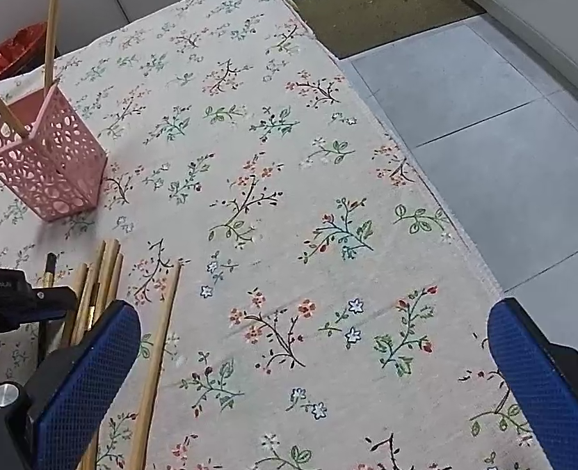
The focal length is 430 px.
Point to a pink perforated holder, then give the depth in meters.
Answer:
(52, 170), 0.313 meters

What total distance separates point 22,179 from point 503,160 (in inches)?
25.90

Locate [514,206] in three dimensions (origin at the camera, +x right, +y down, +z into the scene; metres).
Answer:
(0.336, -0.036, 0.580)

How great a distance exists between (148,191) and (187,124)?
0.255 feet

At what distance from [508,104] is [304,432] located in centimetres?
69.2

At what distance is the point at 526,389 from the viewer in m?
0.087

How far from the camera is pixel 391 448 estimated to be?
19.4 centimetres

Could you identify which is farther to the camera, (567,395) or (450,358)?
(450,358)

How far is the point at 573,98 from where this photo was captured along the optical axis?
25.14 inches

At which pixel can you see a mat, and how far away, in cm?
(386, 3), 94.6 cm

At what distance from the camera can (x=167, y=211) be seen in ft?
1.082

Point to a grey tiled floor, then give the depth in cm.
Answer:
(525,163), 60.8 cm

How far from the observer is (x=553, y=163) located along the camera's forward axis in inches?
23.32

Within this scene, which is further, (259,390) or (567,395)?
(259,390)

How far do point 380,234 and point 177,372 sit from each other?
0.502 feet

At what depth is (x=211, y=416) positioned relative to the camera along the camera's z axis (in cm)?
23.2

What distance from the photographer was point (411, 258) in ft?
0.808

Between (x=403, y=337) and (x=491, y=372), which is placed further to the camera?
(x=403, y=337)

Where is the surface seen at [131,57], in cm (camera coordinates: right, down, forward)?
(-20.4, -21.8, 48.5)

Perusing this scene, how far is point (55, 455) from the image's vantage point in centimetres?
6.9
